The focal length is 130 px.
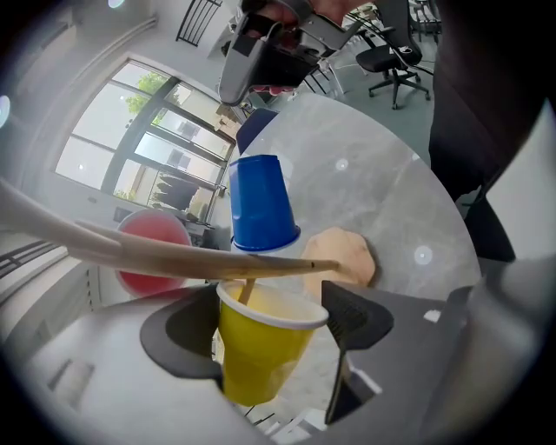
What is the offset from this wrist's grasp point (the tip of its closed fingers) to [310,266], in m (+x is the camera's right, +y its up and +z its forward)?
(0.041, -0.008, 0.053)

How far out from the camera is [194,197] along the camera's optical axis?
3.083 m

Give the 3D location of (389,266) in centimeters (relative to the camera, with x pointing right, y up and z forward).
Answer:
(20.4, -8.2, 17.8)

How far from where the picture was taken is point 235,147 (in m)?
3.593

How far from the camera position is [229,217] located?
242.8cm

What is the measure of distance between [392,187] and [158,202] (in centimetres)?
330.4

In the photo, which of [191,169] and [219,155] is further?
[219,155]

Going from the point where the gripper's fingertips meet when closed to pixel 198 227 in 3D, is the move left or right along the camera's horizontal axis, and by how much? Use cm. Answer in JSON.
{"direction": "left", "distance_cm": 180.5}

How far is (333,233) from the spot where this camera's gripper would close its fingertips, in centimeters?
19.7

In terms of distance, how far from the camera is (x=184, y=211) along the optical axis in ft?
8.195

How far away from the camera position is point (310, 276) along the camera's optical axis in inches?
10.73

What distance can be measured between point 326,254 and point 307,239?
0.066 meters

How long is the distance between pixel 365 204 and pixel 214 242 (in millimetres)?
2898

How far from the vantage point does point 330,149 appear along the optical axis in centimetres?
33.1

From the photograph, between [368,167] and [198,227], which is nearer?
[368,167]

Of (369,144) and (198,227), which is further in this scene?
(198,227)

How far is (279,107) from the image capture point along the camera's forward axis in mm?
2689

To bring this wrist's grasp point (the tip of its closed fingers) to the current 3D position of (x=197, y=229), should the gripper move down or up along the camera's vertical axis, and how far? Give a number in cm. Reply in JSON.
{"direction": "down", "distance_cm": 19.3}

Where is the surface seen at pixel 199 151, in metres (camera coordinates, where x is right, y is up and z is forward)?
(-1.990, 1.831, 3.014)

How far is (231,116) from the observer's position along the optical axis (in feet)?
8.477

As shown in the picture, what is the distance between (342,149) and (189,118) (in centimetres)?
423.4

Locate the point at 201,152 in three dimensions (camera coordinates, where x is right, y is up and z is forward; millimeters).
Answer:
(-1955, 1819, 3051)

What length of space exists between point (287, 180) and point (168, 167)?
3.486m

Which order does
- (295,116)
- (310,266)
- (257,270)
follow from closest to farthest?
(257,270), (310,266), (295,116)

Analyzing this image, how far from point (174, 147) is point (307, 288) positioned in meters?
3.971

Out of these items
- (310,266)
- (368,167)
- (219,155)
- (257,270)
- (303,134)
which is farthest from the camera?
(219,155)

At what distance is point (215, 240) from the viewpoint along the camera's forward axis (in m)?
2.680
